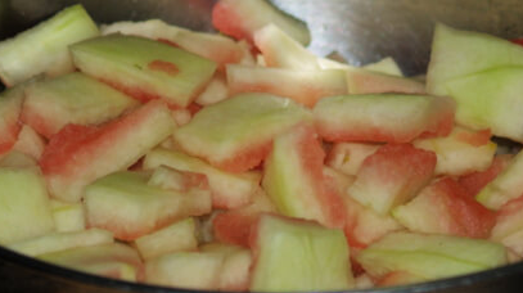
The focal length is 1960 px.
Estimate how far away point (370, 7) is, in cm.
66.5
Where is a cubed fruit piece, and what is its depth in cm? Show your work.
Pixel: (429, 256)
Endpoints: (357, 257), (506, 255)
Size in the image = √((506 - 357)² + (257 - 255)²) = 149 px
True size ≈ 3.9 cm
Distance = focal length × true size / size in the image = 1960 × 3.9 / 149 = 51.3 cm
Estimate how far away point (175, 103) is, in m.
0.591
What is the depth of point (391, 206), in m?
0.549
